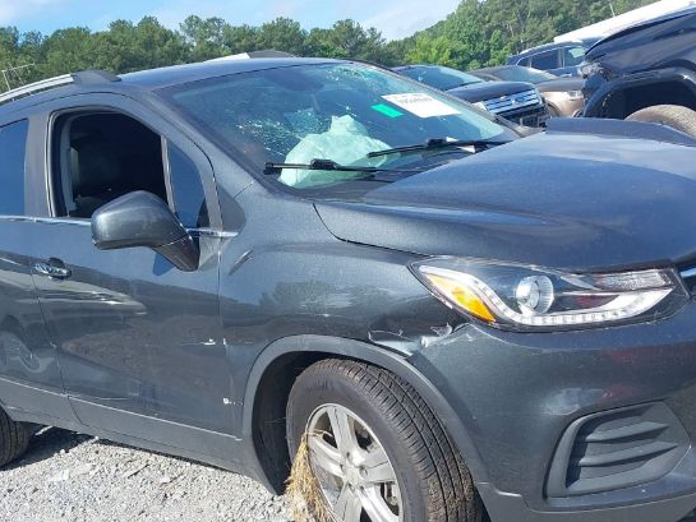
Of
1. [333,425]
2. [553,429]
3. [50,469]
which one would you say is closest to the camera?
[553,429]

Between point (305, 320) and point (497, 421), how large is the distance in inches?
27.7

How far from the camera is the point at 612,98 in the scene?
718 cm

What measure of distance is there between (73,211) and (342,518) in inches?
75.0

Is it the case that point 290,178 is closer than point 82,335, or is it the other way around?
point 290,178

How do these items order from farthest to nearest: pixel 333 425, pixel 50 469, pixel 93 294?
pixel 50 469 > pixel 93 294 > pixel 333 425

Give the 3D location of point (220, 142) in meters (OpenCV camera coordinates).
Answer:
(-0.48, -0.44, 3.31)

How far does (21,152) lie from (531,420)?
2906mm

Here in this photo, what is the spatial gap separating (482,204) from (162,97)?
58.3 inches

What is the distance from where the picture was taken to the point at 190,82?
379 centimetres

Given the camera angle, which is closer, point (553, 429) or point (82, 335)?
point (553, 429)

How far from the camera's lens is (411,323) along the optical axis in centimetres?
260

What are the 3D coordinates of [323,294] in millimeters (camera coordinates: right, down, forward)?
(-77, 106, 2784)

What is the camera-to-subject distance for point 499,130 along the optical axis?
4.01 meters

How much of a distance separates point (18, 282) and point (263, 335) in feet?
5.43

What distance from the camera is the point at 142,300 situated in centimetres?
341

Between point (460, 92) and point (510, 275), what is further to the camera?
point (460, 92)

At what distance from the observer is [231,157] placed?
324 cm

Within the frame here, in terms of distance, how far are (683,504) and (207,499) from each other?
2205 mm

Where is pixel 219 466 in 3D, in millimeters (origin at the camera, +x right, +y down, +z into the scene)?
(-506, 807, 3430)

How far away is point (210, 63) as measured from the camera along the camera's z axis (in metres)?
4.20

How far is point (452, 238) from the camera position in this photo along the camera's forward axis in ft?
8.64

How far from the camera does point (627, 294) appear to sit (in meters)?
2.49
